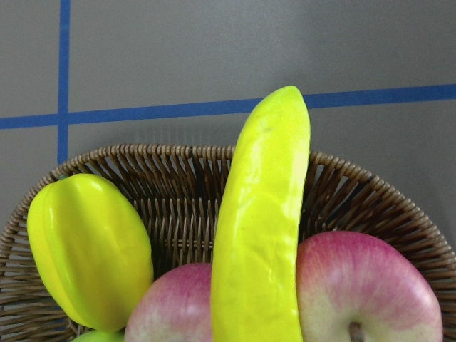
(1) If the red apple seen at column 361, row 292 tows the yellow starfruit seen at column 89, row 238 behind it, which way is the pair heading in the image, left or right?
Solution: Right
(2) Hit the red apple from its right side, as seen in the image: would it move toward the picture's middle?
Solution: Yes
